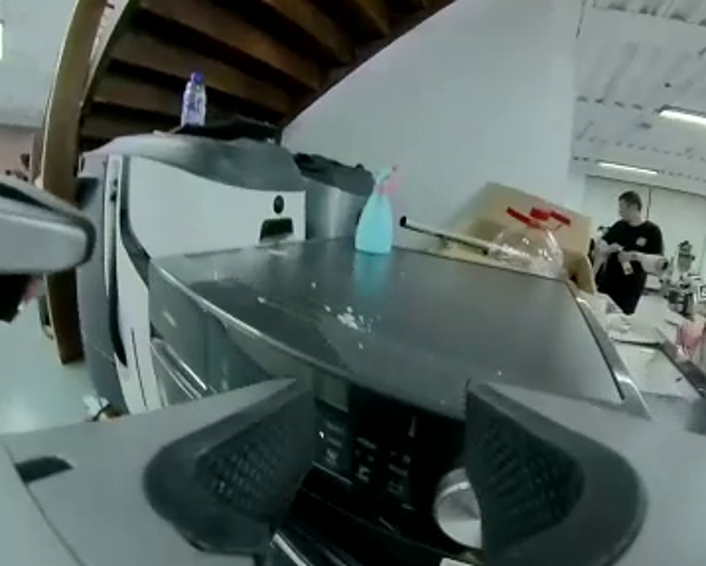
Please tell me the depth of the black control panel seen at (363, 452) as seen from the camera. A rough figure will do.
21 cm.

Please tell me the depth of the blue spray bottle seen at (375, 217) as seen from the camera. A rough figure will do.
63 cm.

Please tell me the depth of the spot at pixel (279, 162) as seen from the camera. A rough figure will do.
78 cm.

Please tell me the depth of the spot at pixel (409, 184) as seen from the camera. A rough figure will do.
163 cm.

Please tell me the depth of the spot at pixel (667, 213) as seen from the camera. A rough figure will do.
414 cm.

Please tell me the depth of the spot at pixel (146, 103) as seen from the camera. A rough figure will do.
125 cm.

